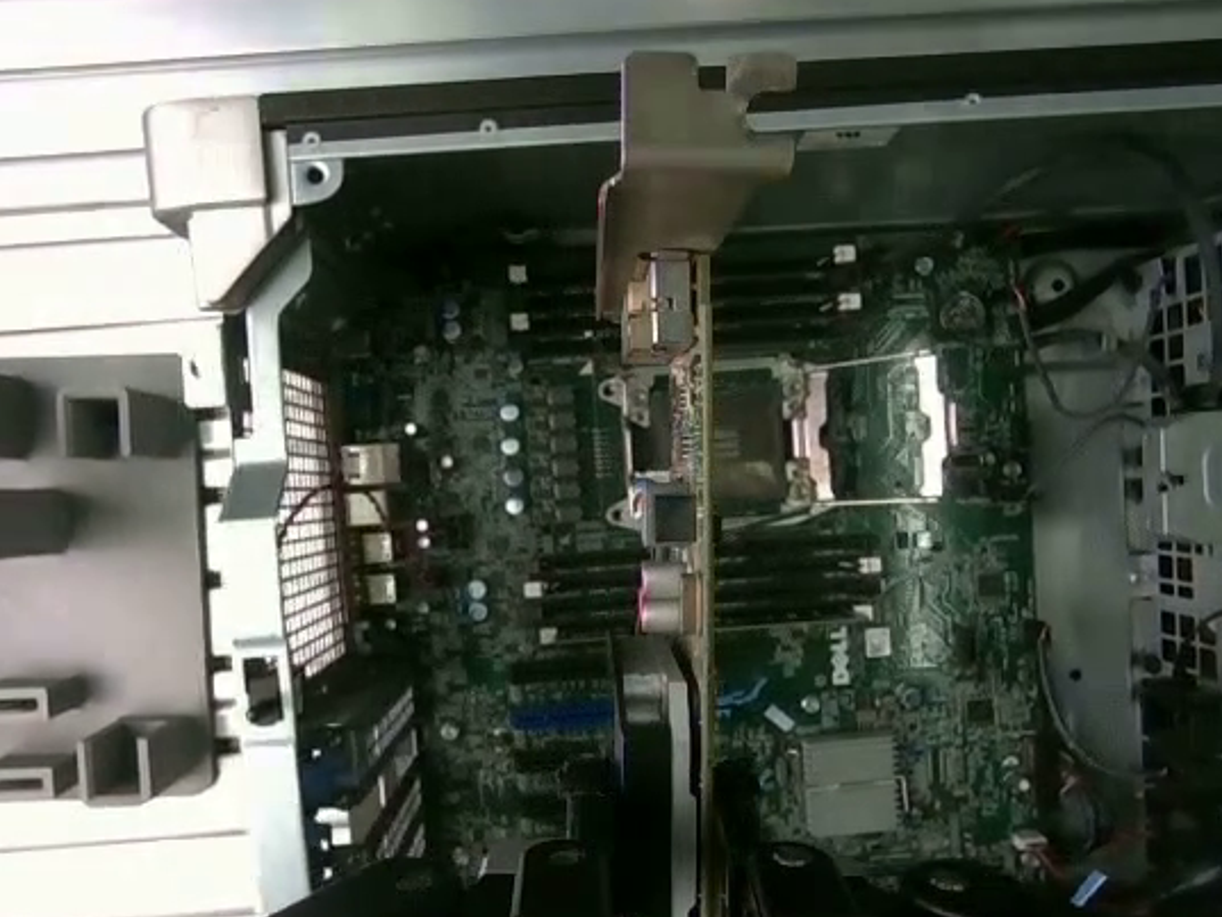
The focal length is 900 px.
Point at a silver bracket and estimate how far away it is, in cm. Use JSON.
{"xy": [217, 171], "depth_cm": 24.9}
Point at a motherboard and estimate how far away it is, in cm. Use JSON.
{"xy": [865, 438], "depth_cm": 40.5}
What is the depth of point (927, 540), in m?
0.407
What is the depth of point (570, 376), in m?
0.402
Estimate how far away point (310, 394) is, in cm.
34.6
